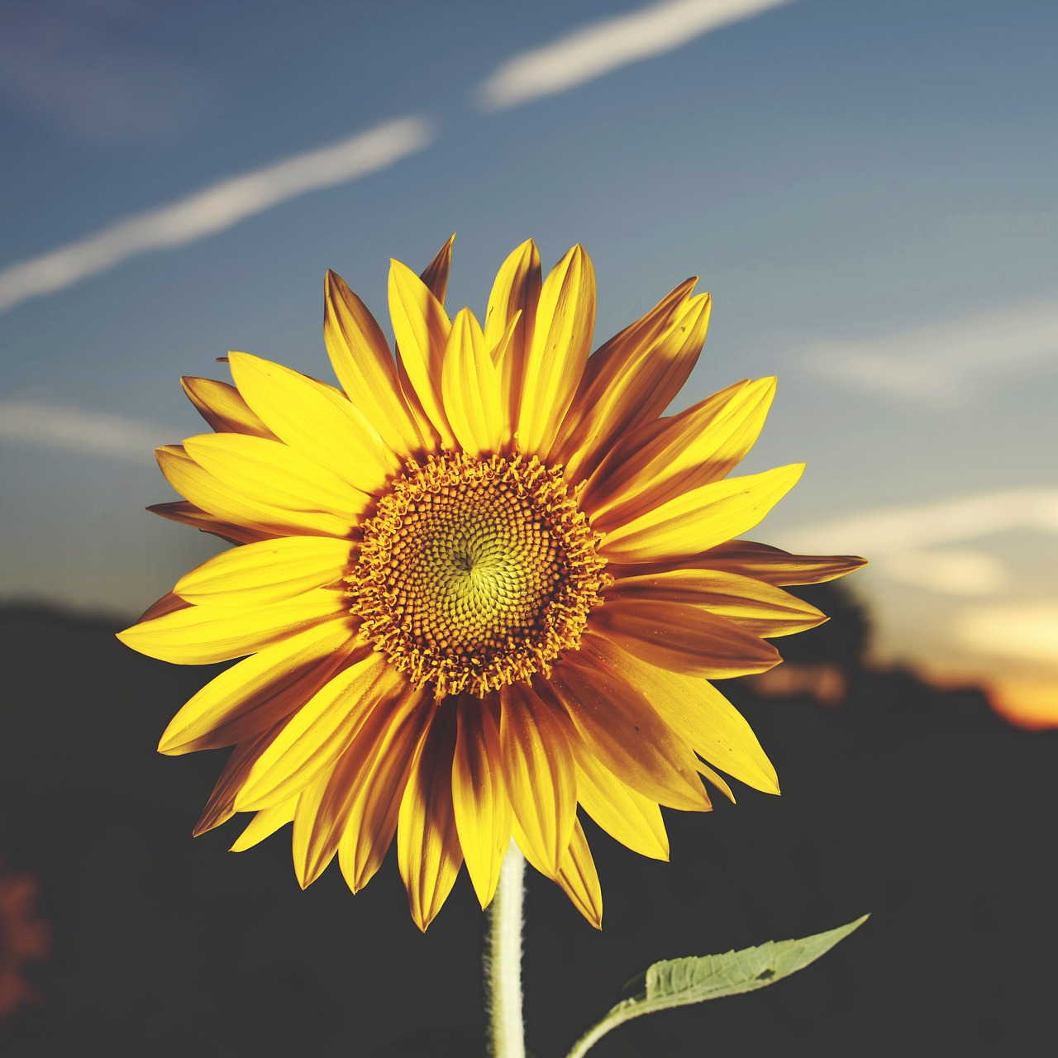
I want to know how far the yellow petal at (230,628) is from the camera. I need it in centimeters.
Roughly 29.3 centimeters
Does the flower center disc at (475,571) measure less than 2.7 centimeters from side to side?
No
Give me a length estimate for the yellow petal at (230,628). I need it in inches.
Roughly 1.8 inches
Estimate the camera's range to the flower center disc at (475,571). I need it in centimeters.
Roughly 31.7 centimeters
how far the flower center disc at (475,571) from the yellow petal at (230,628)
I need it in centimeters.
Roughly 5.6 centimeters
